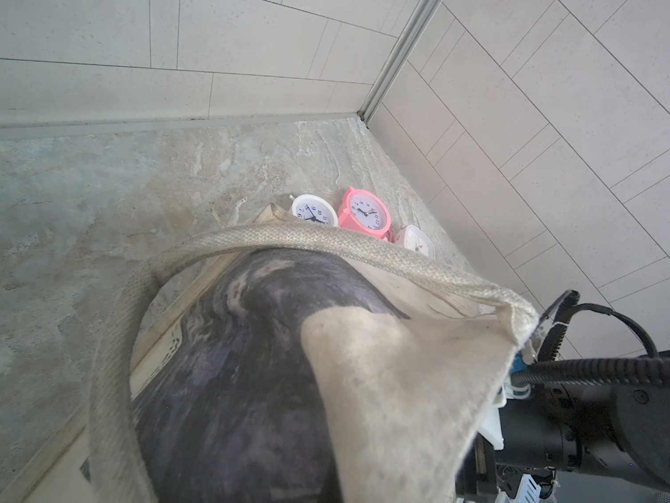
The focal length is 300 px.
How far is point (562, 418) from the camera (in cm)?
20.2
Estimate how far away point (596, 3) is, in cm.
52.4
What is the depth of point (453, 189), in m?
0.781
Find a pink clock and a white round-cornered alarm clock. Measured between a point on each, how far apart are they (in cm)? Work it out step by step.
Pink clock: at (362, 213), depth ≈ 58.4 cm
White round-cornered alarm clock: at (309, 206), depth ≈ 55.5 cm
Offset across the image ≈ 9.9 cm
Depth offset = 58.4 − 55.5 = 2.9 cm
Straight-line distance = √(offset across the image² + depth offset²) = √(9.9² + 2.9²) = 10.3 cm
